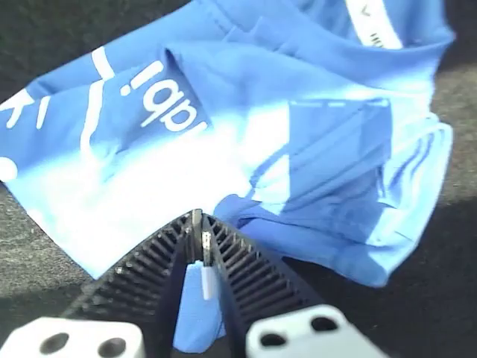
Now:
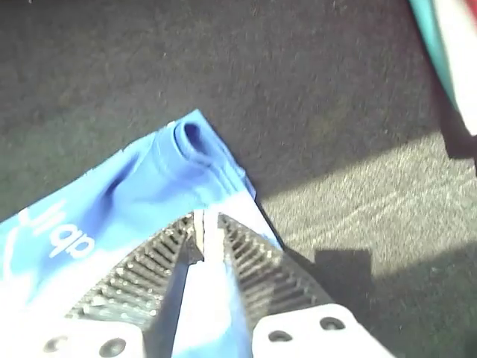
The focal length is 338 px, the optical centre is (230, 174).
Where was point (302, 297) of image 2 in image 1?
on the gripper
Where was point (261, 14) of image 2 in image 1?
out of view
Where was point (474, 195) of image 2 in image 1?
out of view
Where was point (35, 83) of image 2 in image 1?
out of view
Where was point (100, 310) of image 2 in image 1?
on the gripper
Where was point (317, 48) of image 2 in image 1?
out of view
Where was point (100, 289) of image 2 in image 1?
on the gripper
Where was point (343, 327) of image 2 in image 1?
on the gripper
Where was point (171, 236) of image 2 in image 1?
moved
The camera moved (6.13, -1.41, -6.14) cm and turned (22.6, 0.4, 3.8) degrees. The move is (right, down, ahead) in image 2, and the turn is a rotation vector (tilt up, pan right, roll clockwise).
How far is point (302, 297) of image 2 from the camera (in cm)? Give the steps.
In image 1: it moves with the camera, so can't triangulate
Estimated depth ≈ 8.8 cm
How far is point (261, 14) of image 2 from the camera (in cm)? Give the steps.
In image 1: out of view, so can't triangulate
Estimated depth ≈ 19.2 cm
